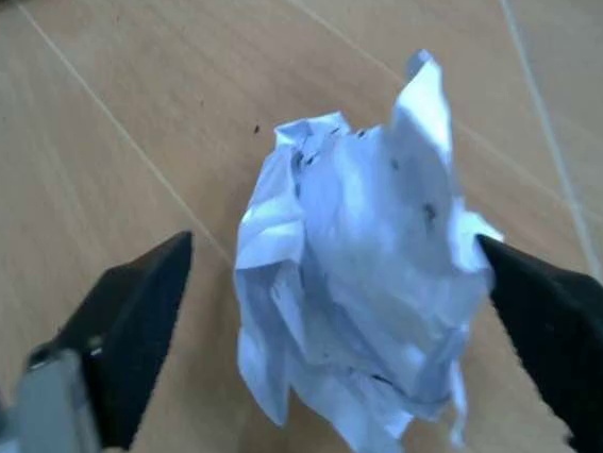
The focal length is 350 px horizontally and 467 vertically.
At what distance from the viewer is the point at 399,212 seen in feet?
0.358

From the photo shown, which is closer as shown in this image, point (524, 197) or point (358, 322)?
point (358, 322)

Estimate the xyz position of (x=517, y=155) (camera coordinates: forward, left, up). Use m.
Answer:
(0.210, -0.130, 0.032)

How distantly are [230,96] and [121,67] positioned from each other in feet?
0.290

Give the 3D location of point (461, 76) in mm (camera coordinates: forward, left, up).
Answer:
(233, -106, 75)

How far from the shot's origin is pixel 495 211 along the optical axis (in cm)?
19.8

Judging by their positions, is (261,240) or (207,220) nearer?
(261,240)

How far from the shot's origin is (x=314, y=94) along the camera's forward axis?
234 millimetres

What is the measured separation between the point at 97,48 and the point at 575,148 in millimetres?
334

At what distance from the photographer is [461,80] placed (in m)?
0.231

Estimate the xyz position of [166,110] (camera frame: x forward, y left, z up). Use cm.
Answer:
(23.8, 9.4, 6.0)

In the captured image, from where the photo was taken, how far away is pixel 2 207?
0.715ft

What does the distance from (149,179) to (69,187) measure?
0.177 ft

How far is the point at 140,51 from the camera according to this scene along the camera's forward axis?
0.258 metres

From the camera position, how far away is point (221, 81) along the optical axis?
9.58 inches

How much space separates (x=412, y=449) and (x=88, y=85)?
27.4 centimetres

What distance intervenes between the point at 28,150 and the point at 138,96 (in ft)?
0.261

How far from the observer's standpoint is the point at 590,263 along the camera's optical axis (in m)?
0.185

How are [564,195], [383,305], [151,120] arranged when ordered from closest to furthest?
1. [383,305]
2. [564,195]
3. [151,120]

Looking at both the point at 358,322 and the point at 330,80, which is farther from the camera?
the point at 330,80

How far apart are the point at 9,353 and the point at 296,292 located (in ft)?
0.573

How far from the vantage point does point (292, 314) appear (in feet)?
0.415

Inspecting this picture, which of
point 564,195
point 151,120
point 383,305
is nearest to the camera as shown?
point 383,305
